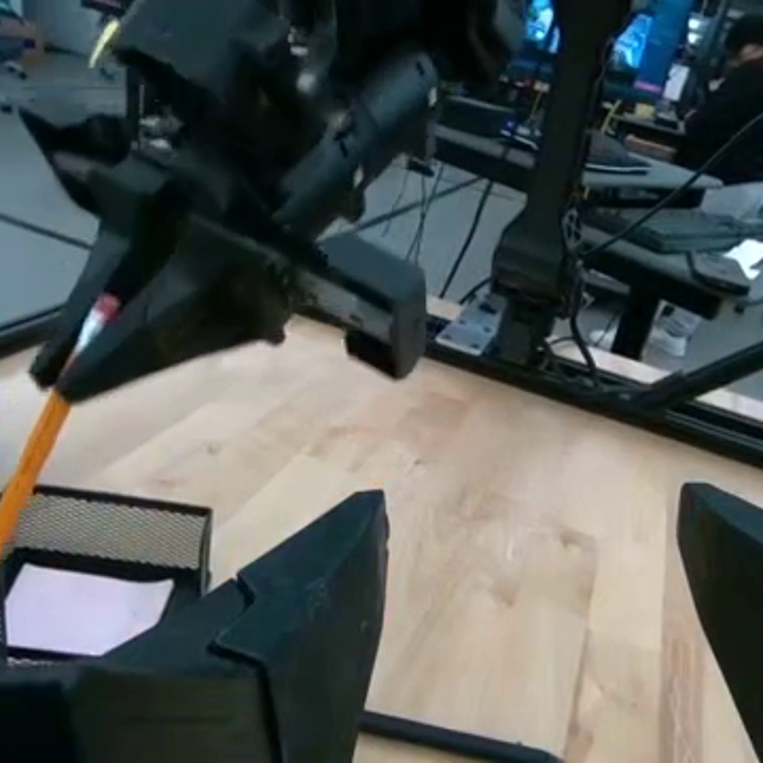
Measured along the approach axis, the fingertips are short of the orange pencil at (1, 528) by 11.5 centimeters.
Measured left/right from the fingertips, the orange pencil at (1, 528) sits 17.7 centimeters left.
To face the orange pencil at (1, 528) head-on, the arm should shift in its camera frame down.
